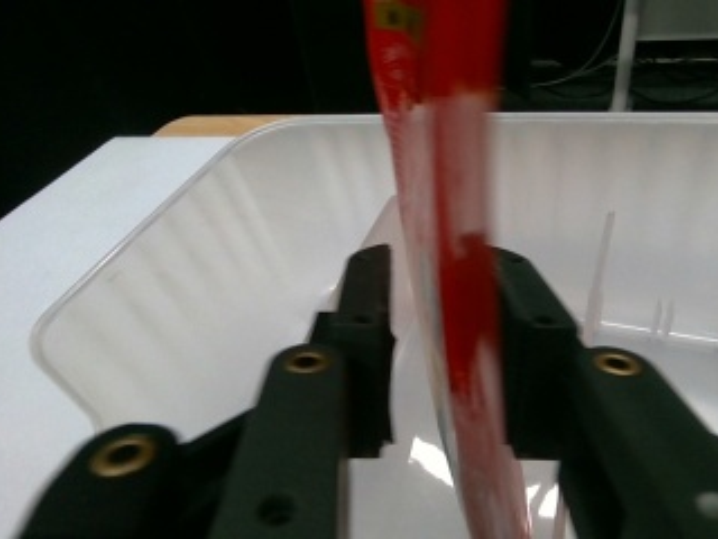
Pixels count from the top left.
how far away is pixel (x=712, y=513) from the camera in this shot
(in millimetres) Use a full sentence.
From the lens, pixel (x=712, y=513) is about 44 mm away.
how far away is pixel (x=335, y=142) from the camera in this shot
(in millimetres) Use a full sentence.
From the lens, pixel (x=335, y=142) is about 197 mm away.
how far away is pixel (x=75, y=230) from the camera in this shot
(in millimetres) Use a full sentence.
From the lens, pixel (x=75, y=230) is about 373 mm away.
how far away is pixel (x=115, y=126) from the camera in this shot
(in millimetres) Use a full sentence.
From the lens, pixel (x=115, y=126) is about 1112 mm away.
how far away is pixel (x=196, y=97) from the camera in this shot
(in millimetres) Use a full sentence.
From the lens, pixel (x=196, y=97) is about 1270 mm away.
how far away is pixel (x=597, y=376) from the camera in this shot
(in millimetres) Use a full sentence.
From the lens, pixel (x=597, y=376) is about 66 mm away.
